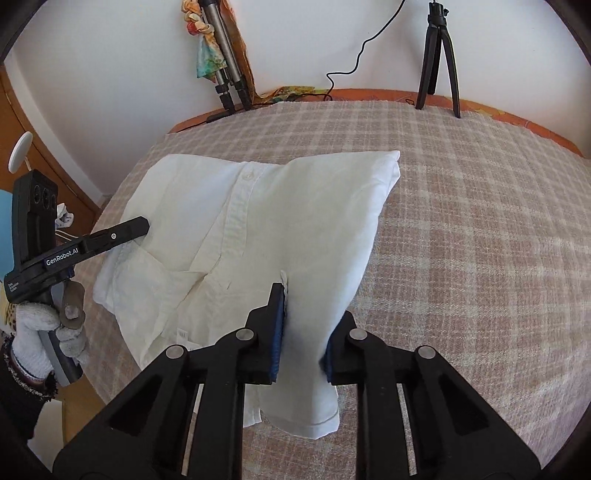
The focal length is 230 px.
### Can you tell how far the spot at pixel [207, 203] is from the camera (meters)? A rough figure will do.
0.19 meters

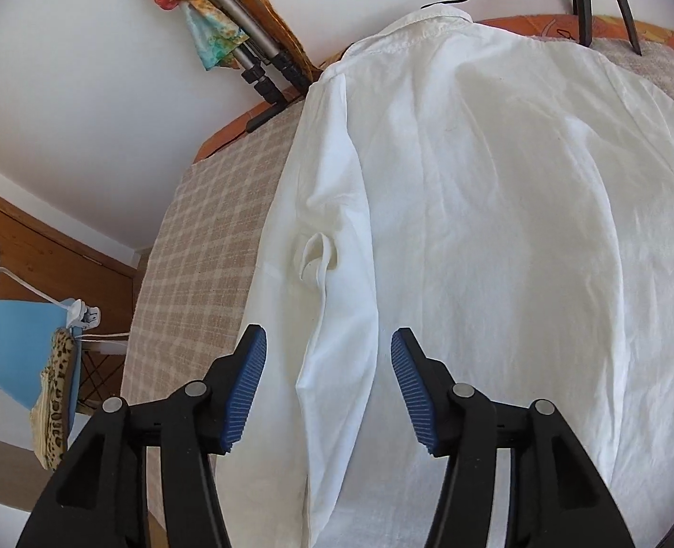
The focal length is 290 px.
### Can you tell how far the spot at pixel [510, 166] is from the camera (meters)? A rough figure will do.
0.15 meters

